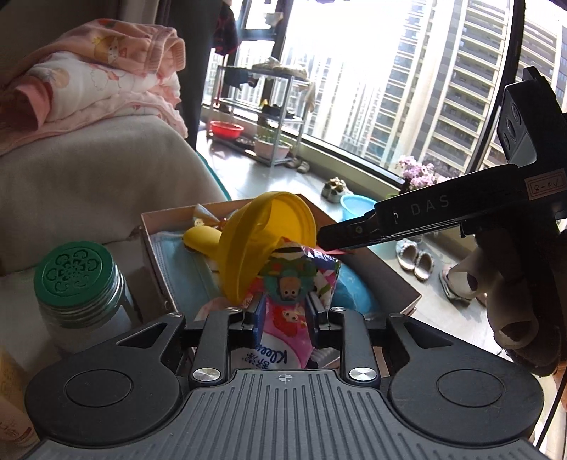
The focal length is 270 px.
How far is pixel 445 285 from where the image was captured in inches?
48.42

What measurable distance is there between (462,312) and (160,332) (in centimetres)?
146.7

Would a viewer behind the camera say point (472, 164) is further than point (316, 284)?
Yes

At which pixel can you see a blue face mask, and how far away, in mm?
(184, 269), 212 mm

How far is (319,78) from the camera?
6.731 ft

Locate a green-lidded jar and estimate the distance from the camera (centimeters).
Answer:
(76, 283), 12.7 centimeters

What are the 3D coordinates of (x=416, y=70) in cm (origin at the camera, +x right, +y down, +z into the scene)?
(104.4, -130.9, 162.7)

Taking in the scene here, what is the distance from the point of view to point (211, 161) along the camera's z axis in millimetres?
1974

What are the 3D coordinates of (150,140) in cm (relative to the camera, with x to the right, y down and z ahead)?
(-14.4, -10.1, 24.5)

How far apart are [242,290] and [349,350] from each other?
0.395ft

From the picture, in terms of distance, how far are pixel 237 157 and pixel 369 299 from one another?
210.8cm

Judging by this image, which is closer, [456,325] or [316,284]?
[316,284]

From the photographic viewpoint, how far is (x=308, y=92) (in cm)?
190.8

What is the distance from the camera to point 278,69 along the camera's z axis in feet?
5.614

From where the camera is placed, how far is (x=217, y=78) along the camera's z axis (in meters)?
2.189

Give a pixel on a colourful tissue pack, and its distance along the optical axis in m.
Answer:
(294, 293), 0.185 m

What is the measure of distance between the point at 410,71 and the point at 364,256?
2134 mm

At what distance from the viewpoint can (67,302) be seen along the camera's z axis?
113 mm

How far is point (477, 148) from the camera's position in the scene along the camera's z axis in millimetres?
1417

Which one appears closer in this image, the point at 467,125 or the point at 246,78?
the point at 467,125

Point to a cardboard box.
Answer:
[149,226]
